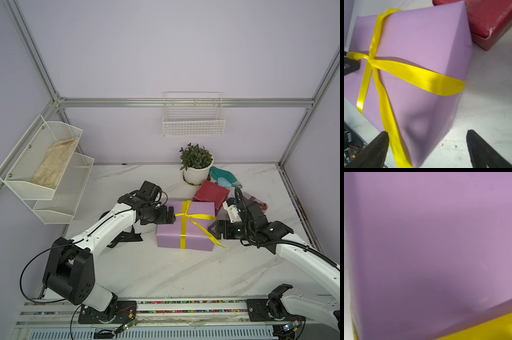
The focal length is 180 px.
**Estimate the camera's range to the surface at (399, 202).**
6.9 centimetres

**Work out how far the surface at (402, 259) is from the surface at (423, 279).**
1.2 centimetres

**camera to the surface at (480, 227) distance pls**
8.2 centimetres

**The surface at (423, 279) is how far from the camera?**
7.5 centimetres

